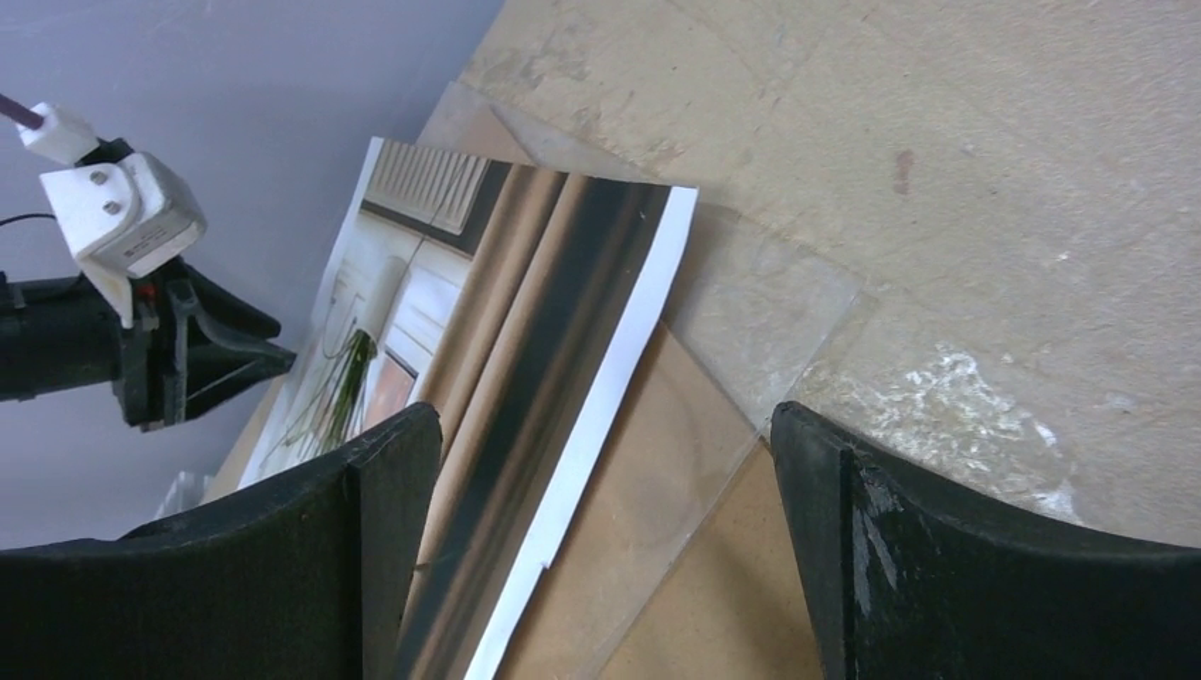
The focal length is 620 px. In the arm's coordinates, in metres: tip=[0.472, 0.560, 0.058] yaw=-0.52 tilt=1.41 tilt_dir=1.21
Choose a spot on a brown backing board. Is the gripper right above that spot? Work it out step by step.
Brown backing board: at (666, 468)
Going straight down, the gripper lands at: (688, 442)
Offset right in the image ≈ -0.008 m
Offset up in the image ≈ -0.006 m
Image right, in the arm's axes = (cos(yaw), sin(yaw)) = (cos(-0.52), sin(-0.52)) = (0.868, -0.497)
Image up, in the arm's axes = (-sin(yaw), cos(yaw)) = (0.497, 0.868)
Move = offset right * image right + offset up * image up = -0.008 * (0.868, -0.497) + (-0.006) * (0.497, 0.868) = (-0.010, -0.001) m
Goal = tip + move = (0.472, 0.560) + (-0.010, -0.001) = (0.462, 0.559) m
Distance to move = sqrt((-0.010)^2 + (-0.001)^2) = 0.010 m
Lined up (within 0.02 m)? 0.010 < 0.02, so yes
